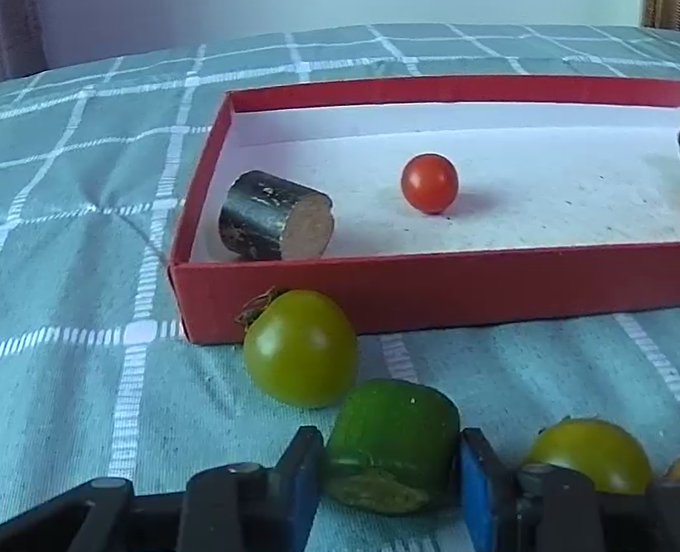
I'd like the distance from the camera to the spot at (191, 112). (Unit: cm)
41.8 centimetres
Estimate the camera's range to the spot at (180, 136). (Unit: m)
0.382 metres
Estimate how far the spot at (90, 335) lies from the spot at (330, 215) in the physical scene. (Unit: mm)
104 millimetres
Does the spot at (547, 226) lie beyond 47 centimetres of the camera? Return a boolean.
false
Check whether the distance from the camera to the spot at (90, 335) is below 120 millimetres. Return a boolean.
false
